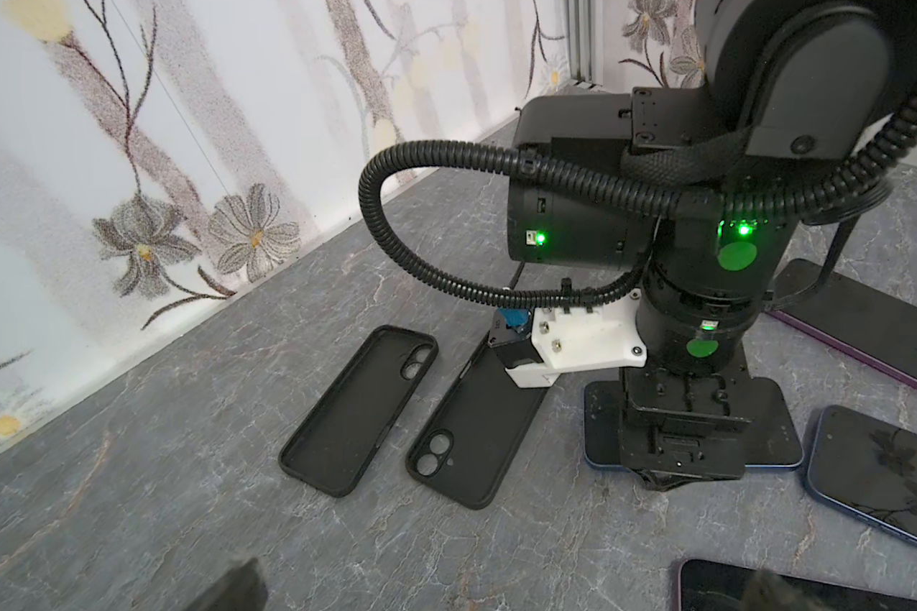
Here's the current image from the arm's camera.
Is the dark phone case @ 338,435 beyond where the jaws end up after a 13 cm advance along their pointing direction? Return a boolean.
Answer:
true
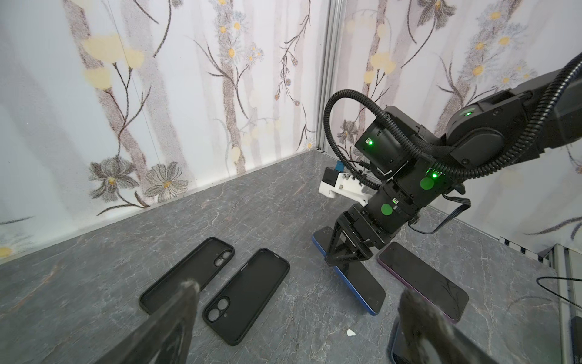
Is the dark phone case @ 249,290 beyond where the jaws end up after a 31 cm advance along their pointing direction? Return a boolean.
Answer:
false
